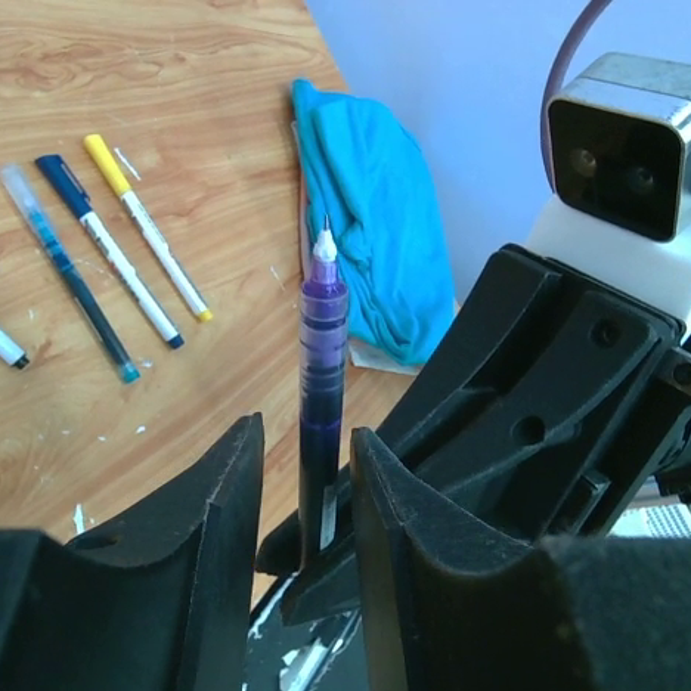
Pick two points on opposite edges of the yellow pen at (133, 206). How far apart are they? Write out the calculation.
Real size: about 14.0 cm
Endpoints: (89, 137), (205, 320)
Apparent size = sqrt((205 - 89)^2 + (320 - 137)^2) = 217 px
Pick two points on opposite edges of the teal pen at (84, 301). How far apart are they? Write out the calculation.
Real size: about 14.2 cm
Endpoints: (6, 166), (131, 382)
Apparent size = sqrt((131 - 6)^2 + (382 - 166)^2) = 250 px
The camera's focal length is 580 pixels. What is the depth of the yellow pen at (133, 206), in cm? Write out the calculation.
Distance = focal length * real size / apparent size = 580 * 14.0 / 217 = 37.4 cm
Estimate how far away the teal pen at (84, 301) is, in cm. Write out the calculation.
Distance = focal length * real size / apparent size = 580 * 14.2 / 250 = 32.9 cm
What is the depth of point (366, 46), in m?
0.700
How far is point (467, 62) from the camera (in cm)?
65.5
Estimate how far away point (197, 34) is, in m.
0.499
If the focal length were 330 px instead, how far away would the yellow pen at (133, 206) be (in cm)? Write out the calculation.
Distance = focal length * real size / apparent size = 330 * 14.0 / 217 = 21.3 cm
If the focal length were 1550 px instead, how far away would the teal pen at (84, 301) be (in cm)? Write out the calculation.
Distance = focal length * real size / apparent size = 1550 * 14.2 / 250 = 88.0 cm
